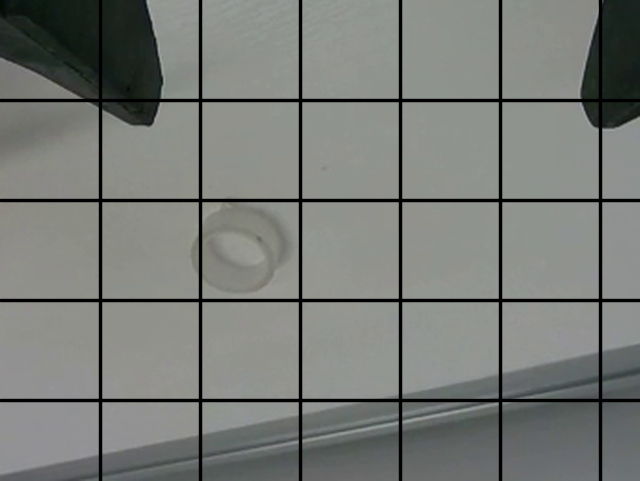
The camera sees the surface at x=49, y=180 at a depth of 42.3 cm.
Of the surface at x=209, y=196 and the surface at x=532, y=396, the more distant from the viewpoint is the surface at x=532, y=396.
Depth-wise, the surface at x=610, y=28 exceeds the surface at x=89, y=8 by 2.5 cm.
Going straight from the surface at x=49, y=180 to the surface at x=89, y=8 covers 33.8 cm.
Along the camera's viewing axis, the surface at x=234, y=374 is 50.3 cm out.
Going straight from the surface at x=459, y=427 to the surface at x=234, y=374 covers 17.5 cm.
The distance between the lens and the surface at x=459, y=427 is 53.9 cm.
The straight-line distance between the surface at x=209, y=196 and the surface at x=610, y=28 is 30.8 cm.
